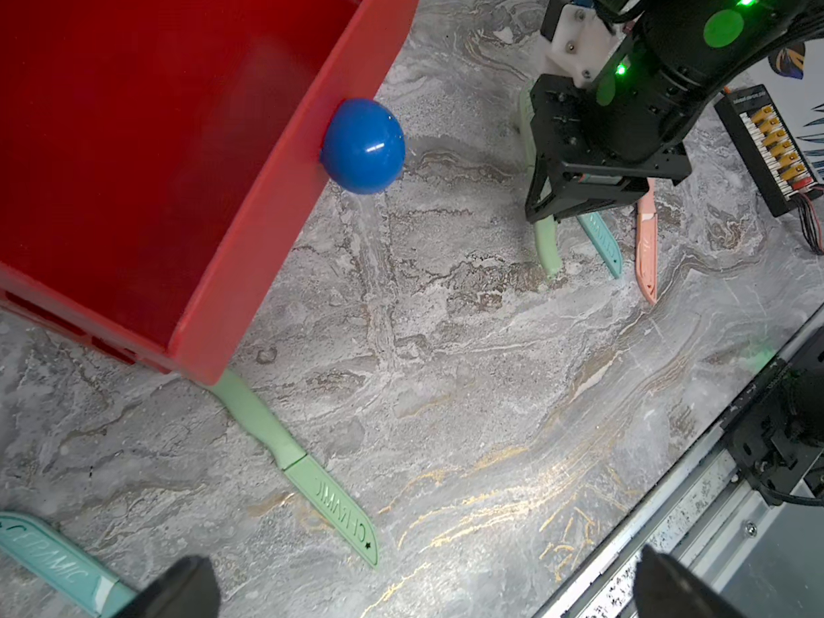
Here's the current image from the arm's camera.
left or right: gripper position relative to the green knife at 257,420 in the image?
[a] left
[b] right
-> [b]
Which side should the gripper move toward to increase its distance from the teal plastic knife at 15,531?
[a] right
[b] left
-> [a]
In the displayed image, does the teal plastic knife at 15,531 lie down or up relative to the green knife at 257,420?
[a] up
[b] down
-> [b]
